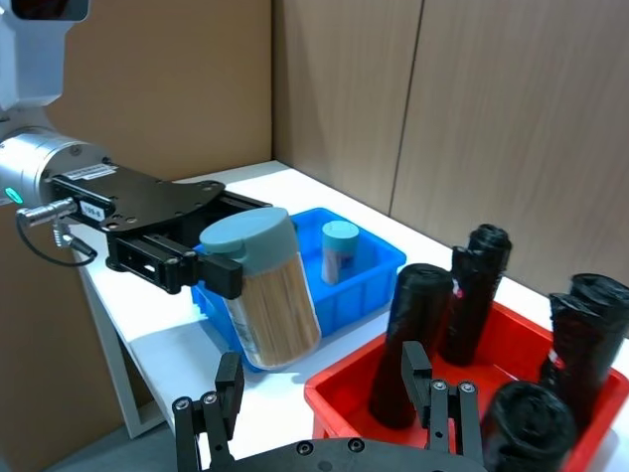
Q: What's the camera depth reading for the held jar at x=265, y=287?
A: The depth at the held jar at x=265, y=287 is 20.1 cm.
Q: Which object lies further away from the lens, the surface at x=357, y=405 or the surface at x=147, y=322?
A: When the surface at x=357, y=405 and the surface at x=147, y=322 are compared by camera distance, the farther is the surface at x=147, y=322.
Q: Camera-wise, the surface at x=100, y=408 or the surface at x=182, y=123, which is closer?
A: From the camera's viewpoint, the closer of the surface at x=100, y=408 and the surface at x=182, y=123 is the surface at x=182, y=123.
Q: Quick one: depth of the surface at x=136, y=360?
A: The camera sees the surface at x=136, y=360 at a depth of 42.7 cm.
